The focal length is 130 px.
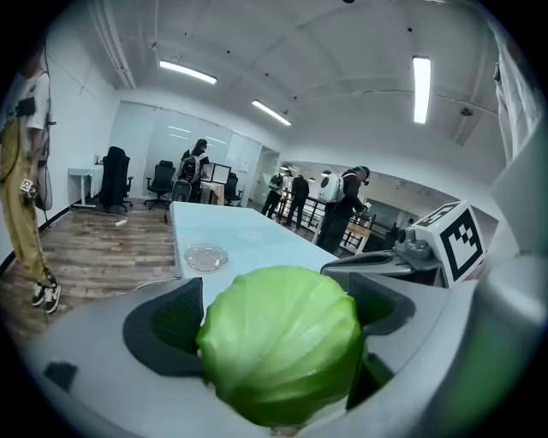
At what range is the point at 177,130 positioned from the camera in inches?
95.20

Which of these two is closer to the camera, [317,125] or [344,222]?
[344,222]

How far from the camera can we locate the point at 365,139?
2768mm

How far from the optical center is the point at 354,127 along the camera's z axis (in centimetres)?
290.6

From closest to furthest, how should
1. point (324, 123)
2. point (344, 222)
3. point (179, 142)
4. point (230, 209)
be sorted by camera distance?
1. point (230, 209)
2. point (344, 222)
3. point (179, 142)
4. point (324, 123)

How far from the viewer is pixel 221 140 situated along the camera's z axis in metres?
3.272

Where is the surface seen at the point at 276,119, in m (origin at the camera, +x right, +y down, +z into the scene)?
(0.047, -3.610, 4.092)

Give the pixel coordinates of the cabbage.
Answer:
[281,342]

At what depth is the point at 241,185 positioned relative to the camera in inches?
168.10

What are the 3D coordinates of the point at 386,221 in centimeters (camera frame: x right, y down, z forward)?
(315.4, 11.4, 298.5)

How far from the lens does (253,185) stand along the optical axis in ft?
17.202

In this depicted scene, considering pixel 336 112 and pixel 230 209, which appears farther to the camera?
pixel 336 112

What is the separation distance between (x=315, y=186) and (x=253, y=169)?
2.241 meters

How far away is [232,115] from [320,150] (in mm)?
2925

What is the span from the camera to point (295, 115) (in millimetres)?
3656

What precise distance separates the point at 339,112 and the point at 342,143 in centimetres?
98.9

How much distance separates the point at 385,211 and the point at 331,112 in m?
3.350

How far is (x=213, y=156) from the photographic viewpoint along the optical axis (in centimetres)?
331.8
